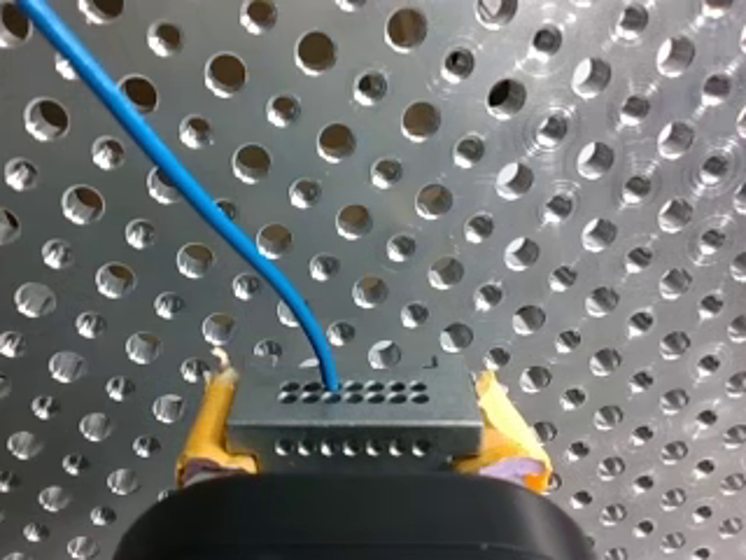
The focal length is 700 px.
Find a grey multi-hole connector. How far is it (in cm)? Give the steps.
Location: (399, 423)
Edge pixels: (231, 415), (479, 415)
Size in the image = 479 - 231 = 248 px
Actual size ≈ 4.0 cm
Depth = focal length · actual size / size in the image = 700 · 4.0 / 248 = 11.3 cm
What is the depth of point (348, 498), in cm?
8.0
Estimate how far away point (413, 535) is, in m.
0.075
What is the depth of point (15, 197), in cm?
16.0
